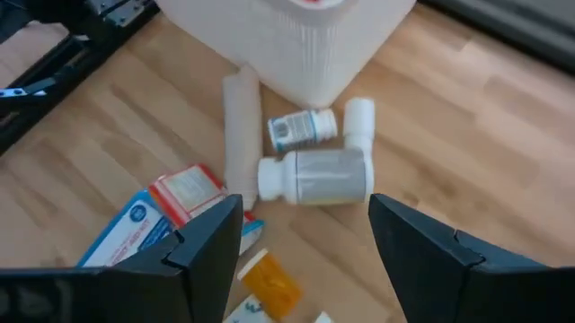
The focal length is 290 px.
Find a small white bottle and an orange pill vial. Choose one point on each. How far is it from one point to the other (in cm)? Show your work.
Small white bottle: pixel (300, 129), depth ≈ 35.9 cm
Orange pill vial: pixel (274, 287), depth ≈ 32.6 cm
Offset in the image plane ≈ 18.3 cm
Depth offset = 35.9 − 32.6 = 3.3 cm
Straight-line distance = √(offset in the image plane² + depth offset²) = √(18.3² + 3.3²) = 18.6 cm
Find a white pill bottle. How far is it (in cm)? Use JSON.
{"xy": [320, 178], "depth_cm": 32.4}
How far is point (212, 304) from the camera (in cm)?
7.4
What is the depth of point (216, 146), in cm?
41.7
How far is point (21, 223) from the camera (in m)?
0.408
